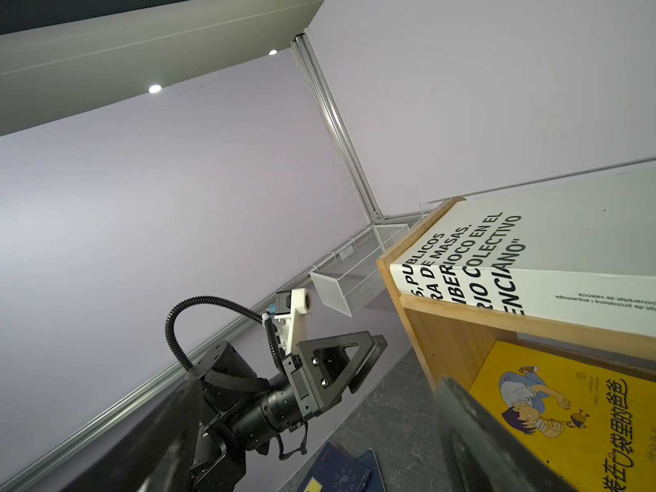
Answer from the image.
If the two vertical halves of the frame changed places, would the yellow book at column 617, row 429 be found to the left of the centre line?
yes
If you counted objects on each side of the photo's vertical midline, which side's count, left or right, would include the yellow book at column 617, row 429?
right
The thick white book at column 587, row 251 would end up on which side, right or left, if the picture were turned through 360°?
right
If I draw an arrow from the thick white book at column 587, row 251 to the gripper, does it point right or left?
left
